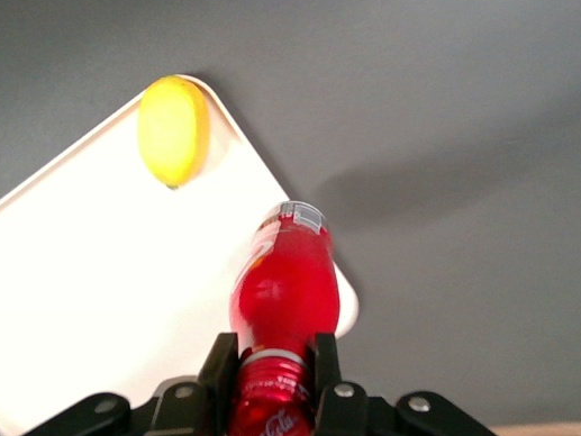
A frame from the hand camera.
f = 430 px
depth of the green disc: no green disc in view
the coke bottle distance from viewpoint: 16.5 cm
